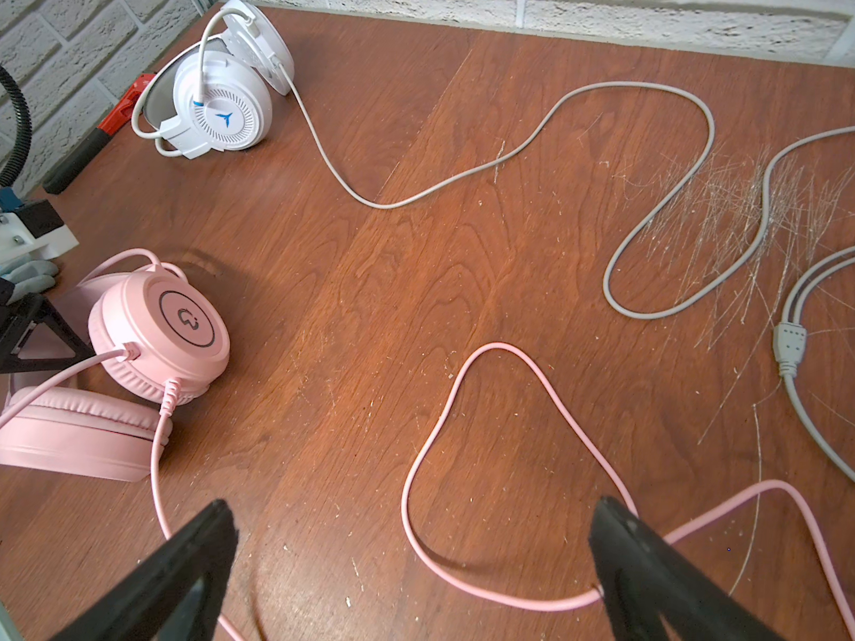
(1) A robot must accept the correct claim about distance to the camera. Which does it accept: the white headphones is nearer or the pink headset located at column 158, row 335 is nearer?
Options: the pink headset is nearer | the white headphones is nearer
Solution: the pink headset is nearer
(2) If detections are sorted by top-left-origin y in ascending order, which comes first, the white headphones or the pink headset?
Options: the white headphones | the pink headset
Solution: the white headphones
(3) If the photo is trimmed a little at a time from the bottom, which of the pink headset or the white headphones gets cut off first?
Options: the pink headset | the white headphones
Solution: the pink headset
(4) From the point of view of a person staring straight into this camera, is the pink headset toward their right or left?
Options: right | left
Solution: right
